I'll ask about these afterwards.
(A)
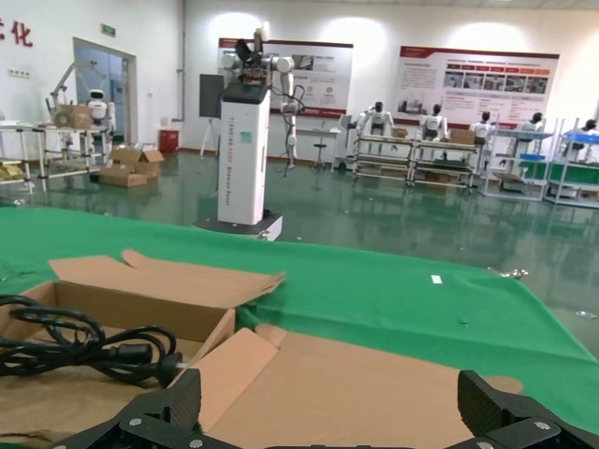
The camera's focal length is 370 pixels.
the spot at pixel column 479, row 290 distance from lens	25.9 in
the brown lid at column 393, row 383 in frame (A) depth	15.8 in
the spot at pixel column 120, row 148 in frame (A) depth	187.6 in
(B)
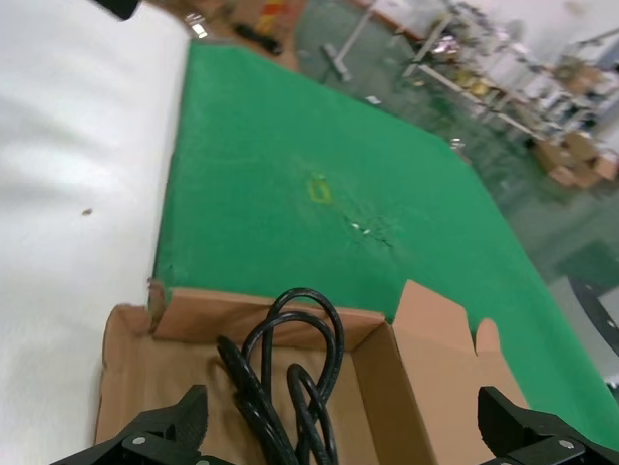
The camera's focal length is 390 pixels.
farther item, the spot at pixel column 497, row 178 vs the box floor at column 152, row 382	the spot at pixel column 497, row 178
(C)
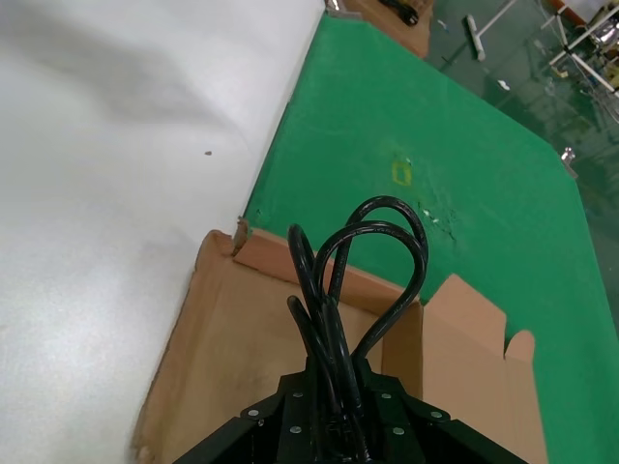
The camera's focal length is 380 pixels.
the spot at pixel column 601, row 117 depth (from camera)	144.1 in
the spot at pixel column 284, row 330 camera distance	13.3 in
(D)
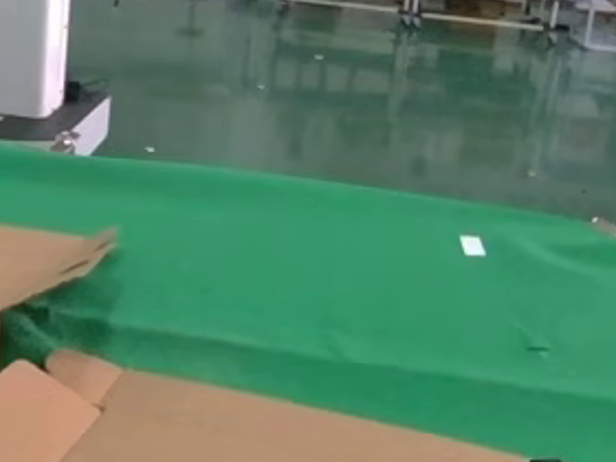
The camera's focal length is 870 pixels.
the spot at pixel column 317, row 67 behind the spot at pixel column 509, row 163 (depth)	40.6 in
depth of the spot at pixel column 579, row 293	26.7 in
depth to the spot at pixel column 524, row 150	146.4 in
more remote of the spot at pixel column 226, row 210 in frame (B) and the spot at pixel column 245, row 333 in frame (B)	the spot at pixel column 226, row 210 in frame (B)
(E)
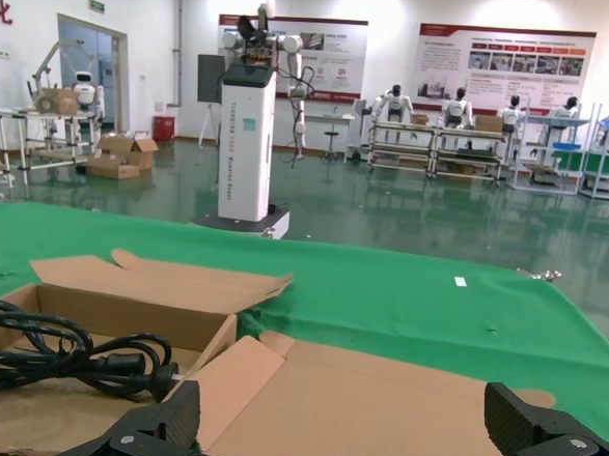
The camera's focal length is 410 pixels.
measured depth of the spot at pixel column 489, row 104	229.2 in
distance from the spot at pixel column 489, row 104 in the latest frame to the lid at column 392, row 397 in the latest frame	249.1 in
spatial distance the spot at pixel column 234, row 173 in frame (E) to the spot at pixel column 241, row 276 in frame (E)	78.4 in
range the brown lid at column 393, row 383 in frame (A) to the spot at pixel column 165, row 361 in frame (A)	9.7 in
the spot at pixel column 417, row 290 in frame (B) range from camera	14.5 in
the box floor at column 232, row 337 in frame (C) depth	12.3 in
